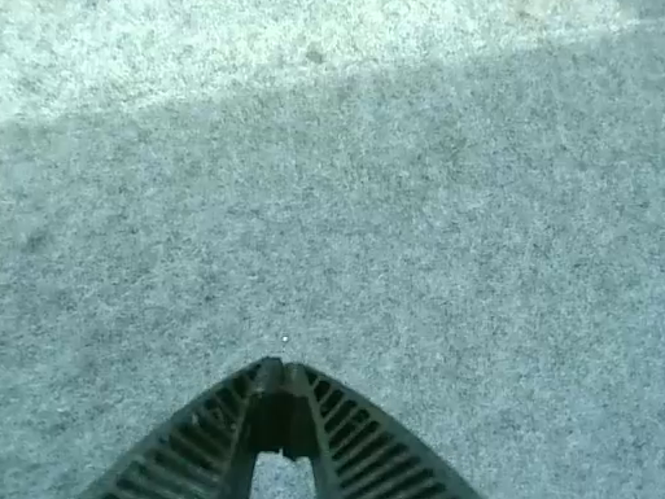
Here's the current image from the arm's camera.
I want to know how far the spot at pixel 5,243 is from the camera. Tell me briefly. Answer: I'd say 213 millimeters.
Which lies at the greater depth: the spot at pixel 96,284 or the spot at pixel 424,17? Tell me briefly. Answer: The spot at pixel 424,17 lies farther out.
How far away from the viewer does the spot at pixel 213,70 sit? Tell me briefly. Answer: 257 millimeters, roughly.
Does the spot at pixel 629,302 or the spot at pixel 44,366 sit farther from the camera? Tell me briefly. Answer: The spot at pixel 629,302 is the farther one.
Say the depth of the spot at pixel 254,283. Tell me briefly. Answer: Somewhere near 232 millimeters.
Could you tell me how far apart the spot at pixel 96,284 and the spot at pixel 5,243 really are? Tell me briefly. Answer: roughly 35 millimeters
